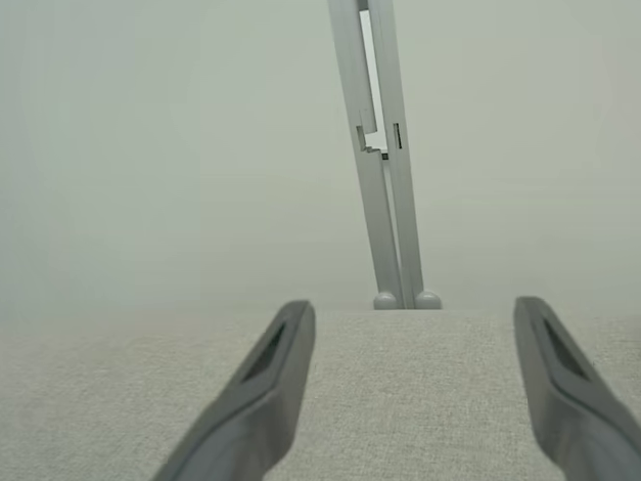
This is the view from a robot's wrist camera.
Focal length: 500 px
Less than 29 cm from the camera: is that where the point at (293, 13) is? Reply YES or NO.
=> NO.
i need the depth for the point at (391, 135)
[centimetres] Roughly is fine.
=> Approximately 72 cm.
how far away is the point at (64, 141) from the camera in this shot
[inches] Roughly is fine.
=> Approximately 36 in.
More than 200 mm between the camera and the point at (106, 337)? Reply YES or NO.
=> YES.
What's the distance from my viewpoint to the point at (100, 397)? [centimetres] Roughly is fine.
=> Approximately 43 cm.
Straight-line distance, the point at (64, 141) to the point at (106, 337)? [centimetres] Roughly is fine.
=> Approximately 50 cm.
